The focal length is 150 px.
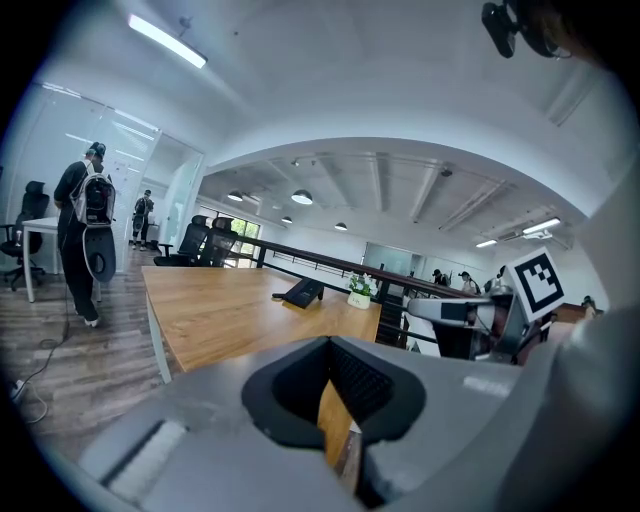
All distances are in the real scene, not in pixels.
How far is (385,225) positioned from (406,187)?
5.529ft

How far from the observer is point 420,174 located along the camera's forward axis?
2.92 m

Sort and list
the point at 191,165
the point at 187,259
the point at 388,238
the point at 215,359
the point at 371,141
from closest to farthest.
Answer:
the point at 215,359
the point at 371,141
the point at 187,259
the point at 191,165
the point at 388,238

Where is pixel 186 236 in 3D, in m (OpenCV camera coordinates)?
(-2.108, -0.344, 1.901)

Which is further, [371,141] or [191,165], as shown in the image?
[191,165]

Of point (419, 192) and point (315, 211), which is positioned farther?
point (315, 211)

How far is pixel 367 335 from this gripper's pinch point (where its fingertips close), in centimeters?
50.4

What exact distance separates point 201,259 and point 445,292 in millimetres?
2448

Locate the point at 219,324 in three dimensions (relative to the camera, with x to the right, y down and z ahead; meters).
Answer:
(-0.290, 0.191, 0.366)

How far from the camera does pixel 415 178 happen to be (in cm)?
310.8

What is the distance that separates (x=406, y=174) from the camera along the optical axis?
10.258 feet

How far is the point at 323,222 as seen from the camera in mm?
5324

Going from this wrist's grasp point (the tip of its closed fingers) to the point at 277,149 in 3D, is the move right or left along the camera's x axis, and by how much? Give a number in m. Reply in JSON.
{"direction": "left", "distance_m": 0.566}

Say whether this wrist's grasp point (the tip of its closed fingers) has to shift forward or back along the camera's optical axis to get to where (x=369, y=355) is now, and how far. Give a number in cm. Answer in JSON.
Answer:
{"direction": "back", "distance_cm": 3.8}

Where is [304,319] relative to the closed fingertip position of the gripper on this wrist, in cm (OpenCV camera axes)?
(-6.9, 18.1, 43.9)

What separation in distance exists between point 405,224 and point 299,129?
15.289ft

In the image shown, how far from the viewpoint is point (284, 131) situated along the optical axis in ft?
5.26

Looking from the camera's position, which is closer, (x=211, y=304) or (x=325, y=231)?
(x=211, y=304)

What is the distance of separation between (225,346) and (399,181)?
4.50m

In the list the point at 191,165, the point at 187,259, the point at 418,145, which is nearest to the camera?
the point at 418,145

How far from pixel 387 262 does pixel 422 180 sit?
9.323 feet

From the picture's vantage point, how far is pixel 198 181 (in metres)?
2.30

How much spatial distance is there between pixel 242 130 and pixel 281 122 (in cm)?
103.7

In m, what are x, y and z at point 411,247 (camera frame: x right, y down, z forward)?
(3.131, -0.372, 4.724)

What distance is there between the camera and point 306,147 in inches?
60.04

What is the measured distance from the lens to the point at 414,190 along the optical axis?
11.506 feet

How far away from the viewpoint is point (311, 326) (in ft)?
1.67
